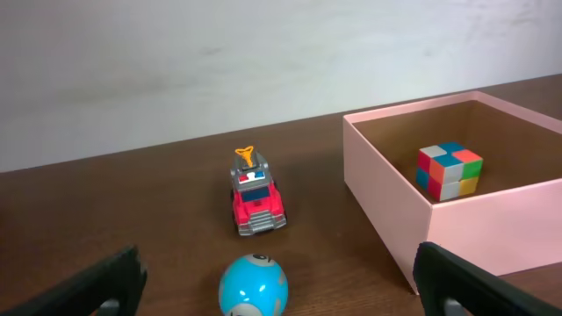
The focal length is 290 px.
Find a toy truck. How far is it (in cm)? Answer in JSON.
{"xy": [258, 215], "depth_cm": 32.7}
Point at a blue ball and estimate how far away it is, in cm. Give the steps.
Location: (255, 288)
Edges: (219, 285), (287, 285)
Size in the image = 287 - 219 = 68 px
Actual size ≈ 5.7 cm
Distance = focal length · actual size / size in the image = 290 · 5.7 / 68 = 24.3 cm
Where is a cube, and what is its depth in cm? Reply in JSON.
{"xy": [450, 165], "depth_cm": 32.9}
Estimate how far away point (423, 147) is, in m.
0.402
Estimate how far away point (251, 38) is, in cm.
54.7
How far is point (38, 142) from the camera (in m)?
0.590
